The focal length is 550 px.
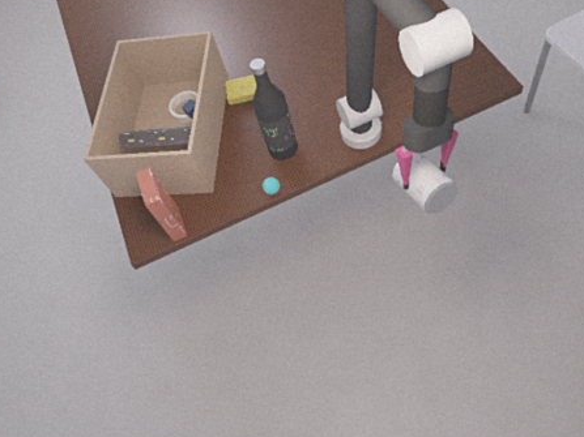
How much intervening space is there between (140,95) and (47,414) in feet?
4.455

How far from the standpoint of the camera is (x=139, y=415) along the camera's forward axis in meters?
2.067

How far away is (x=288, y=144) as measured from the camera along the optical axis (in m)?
1.311

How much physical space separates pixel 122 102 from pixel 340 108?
0.582 metres

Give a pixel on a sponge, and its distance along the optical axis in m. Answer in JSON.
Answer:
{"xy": [241, 90], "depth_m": 1.453}

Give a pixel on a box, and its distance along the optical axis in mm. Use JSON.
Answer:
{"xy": [161, 204], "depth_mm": 1165}

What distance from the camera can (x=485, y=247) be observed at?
7.071 feet

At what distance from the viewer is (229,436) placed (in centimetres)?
198.0

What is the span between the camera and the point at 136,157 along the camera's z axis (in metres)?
1.224

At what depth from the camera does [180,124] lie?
146.8cm

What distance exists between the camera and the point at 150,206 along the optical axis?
115.8 cm

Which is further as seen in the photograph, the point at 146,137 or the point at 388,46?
the point at 388,46

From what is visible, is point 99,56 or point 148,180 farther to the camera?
point 99,56

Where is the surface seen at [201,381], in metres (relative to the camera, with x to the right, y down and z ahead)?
(-0.342, 0.617, 2.088)

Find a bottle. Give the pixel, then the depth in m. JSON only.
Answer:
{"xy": [273, 115], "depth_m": 1.206}

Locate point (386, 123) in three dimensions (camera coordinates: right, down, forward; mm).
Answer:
(234, -238, 1361)

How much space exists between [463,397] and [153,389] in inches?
44.58

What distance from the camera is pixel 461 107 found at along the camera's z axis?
1346 mm

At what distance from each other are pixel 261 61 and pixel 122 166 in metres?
0.415
